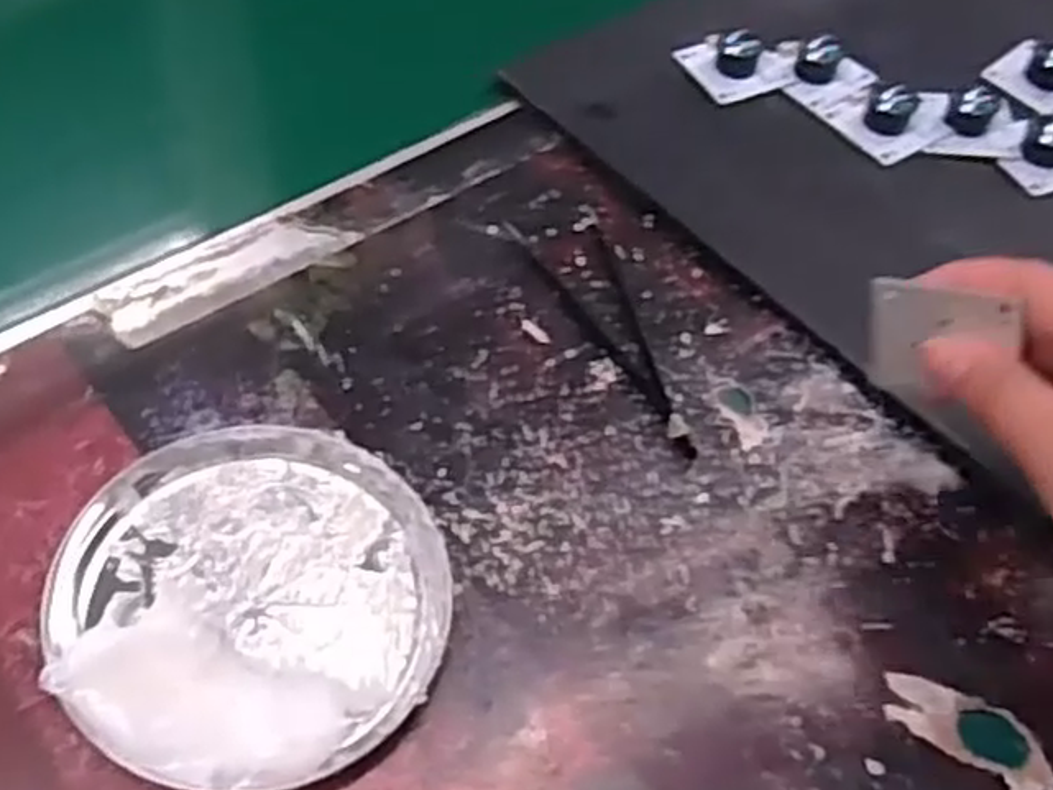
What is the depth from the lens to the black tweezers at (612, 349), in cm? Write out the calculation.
Edges: (509, 231), (694, 461)
Physical size parallel to the image plane ≈ 11.8 cm
Size in pixels = √((694 − 509)² + (461 − 231)²) = 295 px
Focal length ≈ 1090 px
Depth = focal length × physical size ÷ size in pixels = 1090 × 11.8 ÷ 295 = 43.6 cm
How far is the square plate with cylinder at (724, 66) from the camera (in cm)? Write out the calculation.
Edges: (685, 75), (798, 43)
Physical size parallel to the image plane ≈ 5.6 cm
Size in pixels = √((798 − 685)² + (75 − 43)²) = 117 px
Depth = focal length × physical size ÷ size in pixels = 1090 × 5.6 ÷ 117 = 52.2 cm
